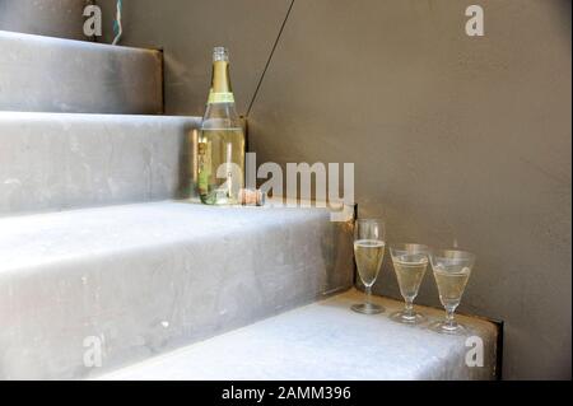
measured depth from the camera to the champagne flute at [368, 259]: 4.9 feet
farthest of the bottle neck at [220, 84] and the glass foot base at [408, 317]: the bottle neck
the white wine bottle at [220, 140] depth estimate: 5.6 feet
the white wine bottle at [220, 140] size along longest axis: 1.0 feet
